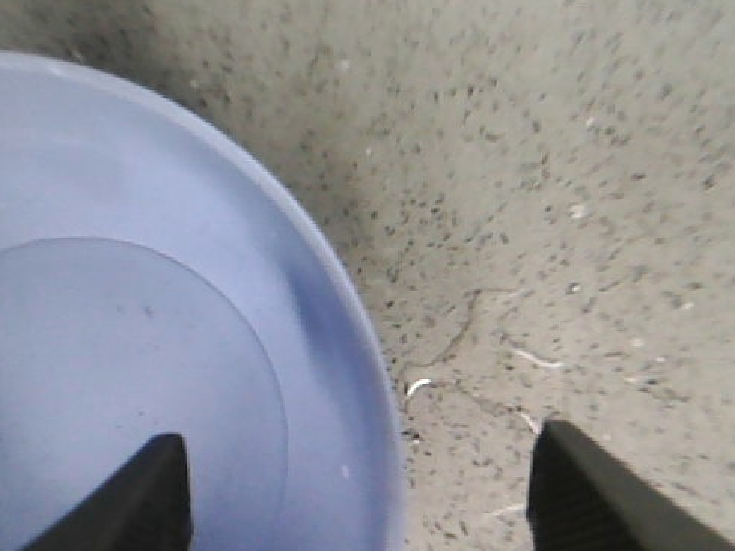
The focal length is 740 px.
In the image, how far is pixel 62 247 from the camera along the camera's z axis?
189 millimetres

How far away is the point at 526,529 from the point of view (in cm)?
19.4

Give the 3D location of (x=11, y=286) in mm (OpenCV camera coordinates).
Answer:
(-89, 3, 186)

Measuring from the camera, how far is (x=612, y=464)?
0.10 m

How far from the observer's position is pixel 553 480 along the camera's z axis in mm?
104

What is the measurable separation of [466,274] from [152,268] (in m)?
0.08

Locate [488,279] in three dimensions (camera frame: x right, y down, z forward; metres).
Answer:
(0.033, 0.001, 0.202)

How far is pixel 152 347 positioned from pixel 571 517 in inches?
4.94

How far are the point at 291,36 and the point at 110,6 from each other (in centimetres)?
5.2

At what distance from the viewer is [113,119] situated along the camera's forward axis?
6.29 inches

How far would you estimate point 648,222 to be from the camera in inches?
8.08

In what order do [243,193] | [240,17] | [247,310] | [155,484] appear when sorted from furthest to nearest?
[240,17] > [247,310] > [243,193] > [155,484]

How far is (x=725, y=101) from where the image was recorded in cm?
21.2

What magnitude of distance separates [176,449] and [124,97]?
0.08 metres

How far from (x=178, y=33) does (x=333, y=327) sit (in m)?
0.11

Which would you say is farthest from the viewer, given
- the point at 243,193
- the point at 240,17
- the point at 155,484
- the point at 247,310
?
the point at 240,17

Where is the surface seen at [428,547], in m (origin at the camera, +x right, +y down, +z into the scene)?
(0.016, 0.071, 0.194)

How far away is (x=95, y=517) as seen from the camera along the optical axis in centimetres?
8.6

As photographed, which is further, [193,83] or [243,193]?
[193,83]

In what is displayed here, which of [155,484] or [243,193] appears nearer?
[155,484]

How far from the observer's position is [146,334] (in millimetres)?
191

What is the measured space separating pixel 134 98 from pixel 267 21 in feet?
0.23
